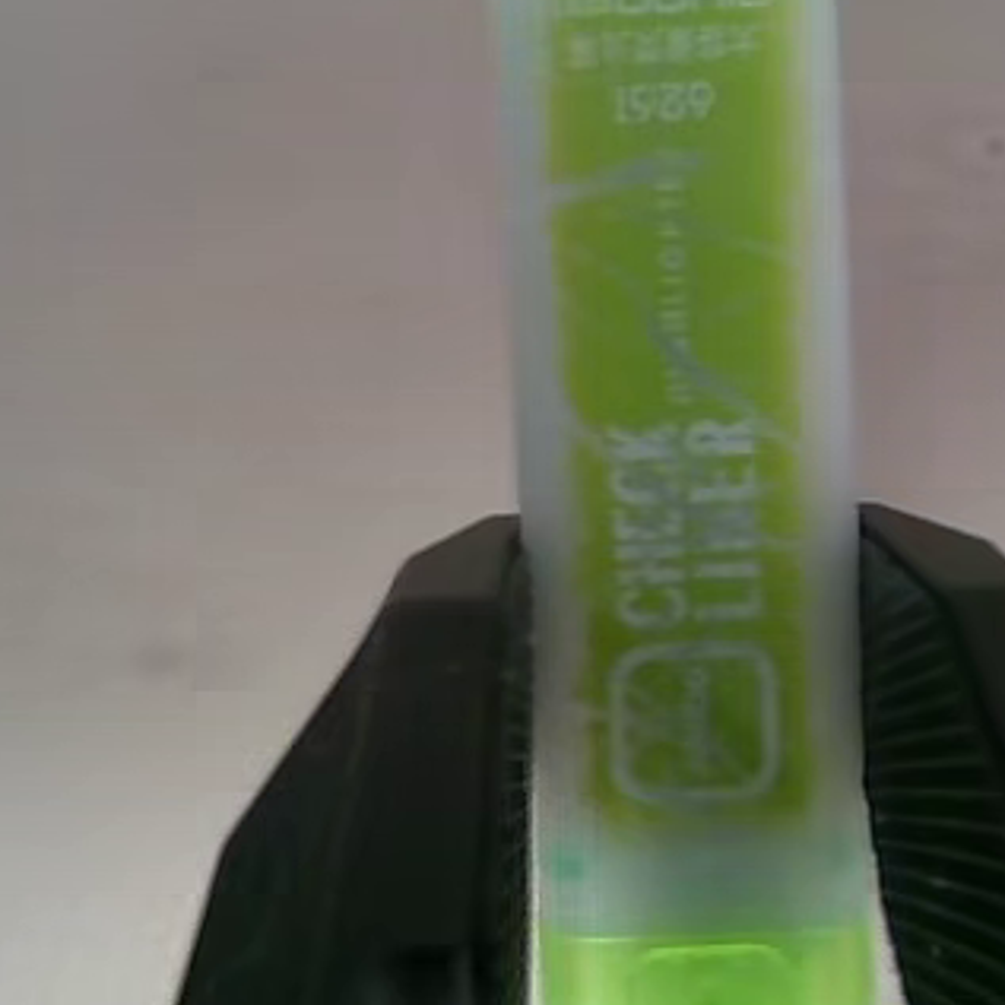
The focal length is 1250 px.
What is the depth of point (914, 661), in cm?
7.4
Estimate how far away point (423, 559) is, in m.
0.083
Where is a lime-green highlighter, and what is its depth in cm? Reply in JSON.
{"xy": [673, 534], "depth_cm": 8.5}
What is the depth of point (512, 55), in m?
0.086
